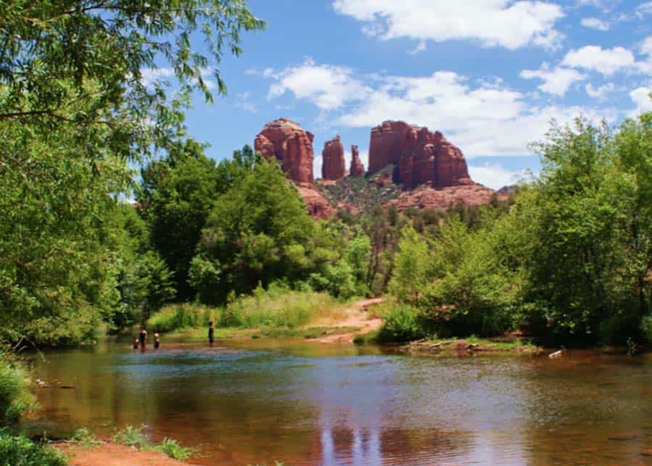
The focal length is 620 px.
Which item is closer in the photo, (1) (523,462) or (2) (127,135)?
(2) (127,135)

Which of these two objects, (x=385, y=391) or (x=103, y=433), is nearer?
(x=103, y=433)

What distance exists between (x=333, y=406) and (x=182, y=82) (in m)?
9.79

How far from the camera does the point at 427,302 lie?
30688mm

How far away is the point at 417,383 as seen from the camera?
18.3 metres

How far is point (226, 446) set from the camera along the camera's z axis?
11133 mm

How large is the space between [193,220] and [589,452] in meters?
50.4

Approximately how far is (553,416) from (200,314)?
120ft

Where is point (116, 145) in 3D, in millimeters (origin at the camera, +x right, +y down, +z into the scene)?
(-2567, -1073, 7594)

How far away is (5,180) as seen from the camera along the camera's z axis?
27.8 feet

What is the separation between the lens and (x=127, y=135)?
25.1 feet

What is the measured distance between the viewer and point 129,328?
1901 inches

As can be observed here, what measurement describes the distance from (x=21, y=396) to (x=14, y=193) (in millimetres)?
6978

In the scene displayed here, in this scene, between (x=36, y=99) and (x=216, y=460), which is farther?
(x=216, y=460)

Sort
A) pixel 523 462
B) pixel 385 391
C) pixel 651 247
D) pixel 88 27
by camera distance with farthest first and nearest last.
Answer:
pixel 651 247
pixel 385 391
pixel 523 462
pixel 88 27

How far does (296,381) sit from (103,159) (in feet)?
41.0

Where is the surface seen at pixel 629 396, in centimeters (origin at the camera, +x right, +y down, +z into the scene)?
(718, 387, 1465)

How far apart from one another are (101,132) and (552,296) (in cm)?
2485

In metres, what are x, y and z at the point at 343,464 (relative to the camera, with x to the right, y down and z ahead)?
(0.27, 3.71, 9.92)

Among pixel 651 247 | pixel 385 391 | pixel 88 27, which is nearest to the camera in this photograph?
pixel 88 27

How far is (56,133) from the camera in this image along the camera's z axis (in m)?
7.62

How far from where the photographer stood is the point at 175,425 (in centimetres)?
1323

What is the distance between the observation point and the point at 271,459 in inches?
401
